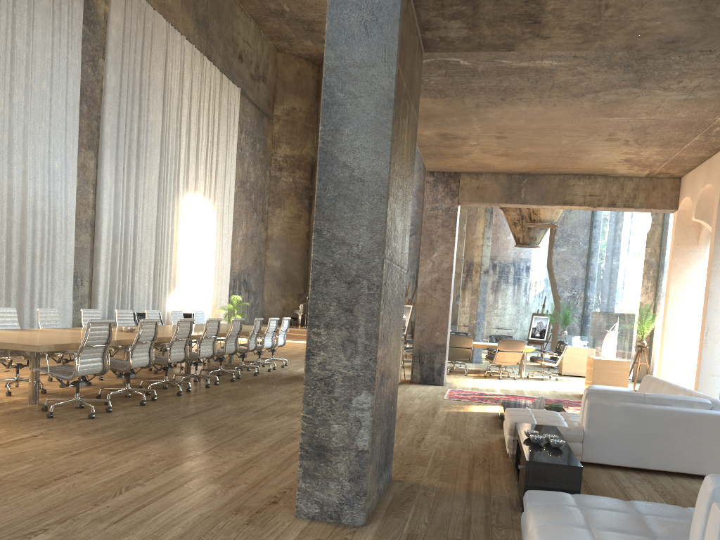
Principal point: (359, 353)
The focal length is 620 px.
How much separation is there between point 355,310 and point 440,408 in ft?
16.9

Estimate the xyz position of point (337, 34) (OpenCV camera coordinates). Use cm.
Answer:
(-13, -188, 363)

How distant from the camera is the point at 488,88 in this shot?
6.88 meters

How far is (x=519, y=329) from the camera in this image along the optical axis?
79.4 feet

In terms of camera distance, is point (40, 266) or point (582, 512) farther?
point (40, 266)

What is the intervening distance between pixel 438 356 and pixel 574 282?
7.40 metres

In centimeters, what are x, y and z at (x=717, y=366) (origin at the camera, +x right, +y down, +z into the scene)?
(501, 18, 866)

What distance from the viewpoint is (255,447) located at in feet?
18.4

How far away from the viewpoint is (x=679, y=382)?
10566mm

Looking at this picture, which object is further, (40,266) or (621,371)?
(40,266)

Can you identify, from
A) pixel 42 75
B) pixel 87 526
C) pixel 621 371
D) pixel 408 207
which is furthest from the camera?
pixel 42 75

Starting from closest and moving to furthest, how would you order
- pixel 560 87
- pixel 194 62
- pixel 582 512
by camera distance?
pixel 582 512 → pixel 560 87 → pixel 194 62

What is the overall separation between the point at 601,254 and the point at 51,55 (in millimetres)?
51679

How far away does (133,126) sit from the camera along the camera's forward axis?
15528 millimetres

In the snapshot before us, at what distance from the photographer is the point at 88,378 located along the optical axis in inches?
361

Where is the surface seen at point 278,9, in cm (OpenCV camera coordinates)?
(-286, -1211, 2175)

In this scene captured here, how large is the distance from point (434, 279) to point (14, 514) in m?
8.65

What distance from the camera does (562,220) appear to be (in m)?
16.8

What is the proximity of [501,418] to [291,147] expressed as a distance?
2098 centimetres

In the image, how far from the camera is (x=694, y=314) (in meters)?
10.5

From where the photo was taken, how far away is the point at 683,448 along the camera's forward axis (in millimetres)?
5567

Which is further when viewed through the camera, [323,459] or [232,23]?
[232,23]

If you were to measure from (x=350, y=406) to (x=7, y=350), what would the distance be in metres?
5.80
